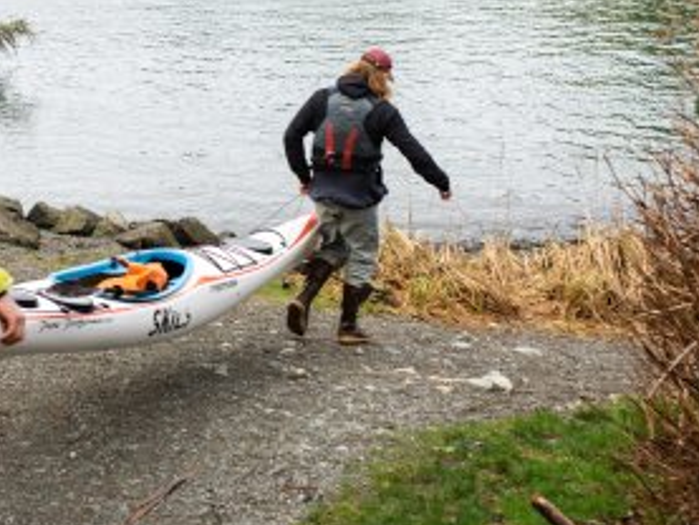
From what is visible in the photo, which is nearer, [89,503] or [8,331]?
[8,331]

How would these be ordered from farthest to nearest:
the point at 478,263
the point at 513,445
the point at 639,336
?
the point at 478,263 → the point at 513,445 → the point at 639,336

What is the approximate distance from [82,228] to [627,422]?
1204 cm

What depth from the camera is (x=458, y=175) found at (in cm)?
2407

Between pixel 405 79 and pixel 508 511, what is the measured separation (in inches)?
1023

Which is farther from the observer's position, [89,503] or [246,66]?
[246,66]

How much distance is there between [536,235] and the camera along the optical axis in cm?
2044

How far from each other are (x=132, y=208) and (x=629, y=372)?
1332 cm

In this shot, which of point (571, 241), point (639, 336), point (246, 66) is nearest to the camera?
point (639, 336)

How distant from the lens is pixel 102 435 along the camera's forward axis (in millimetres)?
7766

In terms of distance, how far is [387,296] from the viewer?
13358mm

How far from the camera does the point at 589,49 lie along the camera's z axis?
3502 cm

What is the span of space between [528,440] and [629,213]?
12.9m

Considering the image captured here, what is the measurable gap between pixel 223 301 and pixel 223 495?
8.66 ft

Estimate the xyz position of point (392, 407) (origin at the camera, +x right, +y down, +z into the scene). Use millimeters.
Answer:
(280, 972, 8526)

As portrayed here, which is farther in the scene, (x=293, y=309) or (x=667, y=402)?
(x=293, y=309)

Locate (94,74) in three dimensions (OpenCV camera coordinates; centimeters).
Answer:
(-705, -521, 3405)

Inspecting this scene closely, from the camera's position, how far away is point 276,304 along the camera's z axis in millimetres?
12318

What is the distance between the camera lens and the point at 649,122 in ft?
89.0

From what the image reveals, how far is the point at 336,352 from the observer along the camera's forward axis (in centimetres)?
1011

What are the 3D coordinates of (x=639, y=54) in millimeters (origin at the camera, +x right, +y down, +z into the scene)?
(7748, -5607, 34327)

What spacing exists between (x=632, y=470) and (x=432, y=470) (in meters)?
1.16

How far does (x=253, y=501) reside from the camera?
6.84 metres
